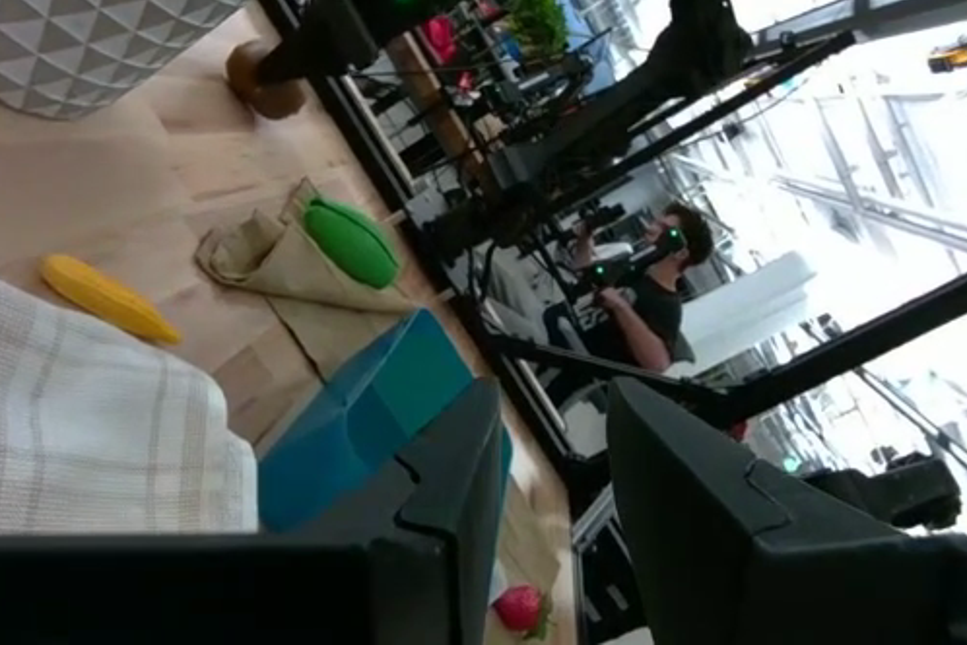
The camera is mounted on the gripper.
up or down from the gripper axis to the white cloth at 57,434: Down.
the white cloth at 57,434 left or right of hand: Left.
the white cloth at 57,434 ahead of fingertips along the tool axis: 7.7 cm.
